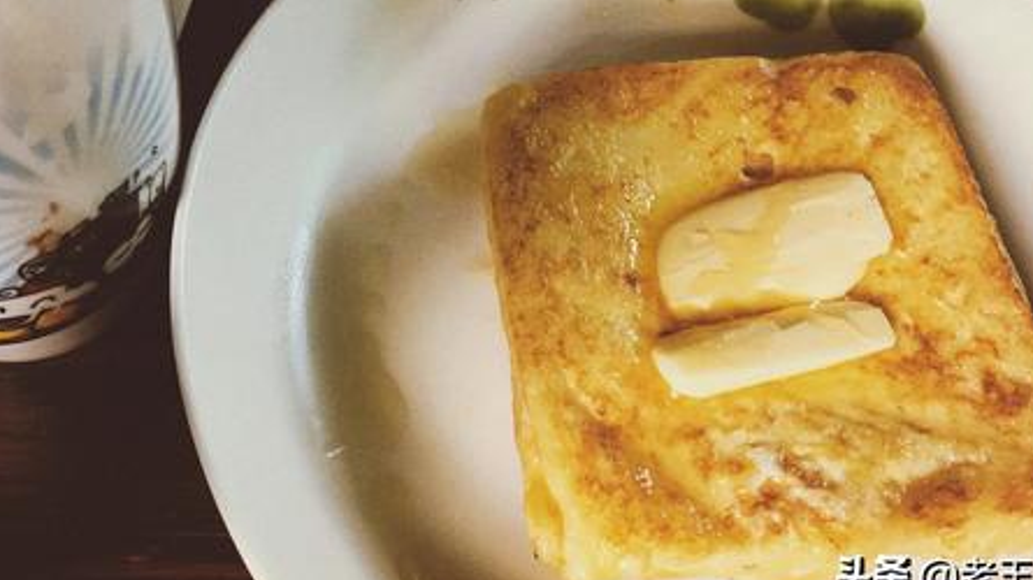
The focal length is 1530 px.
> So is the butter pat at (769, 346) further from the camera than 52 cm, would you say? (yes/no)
No
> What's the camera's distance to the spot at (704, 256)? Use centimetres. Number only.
28.6
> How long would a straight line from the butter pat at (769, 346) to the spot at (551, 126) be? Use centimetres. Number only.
6.3
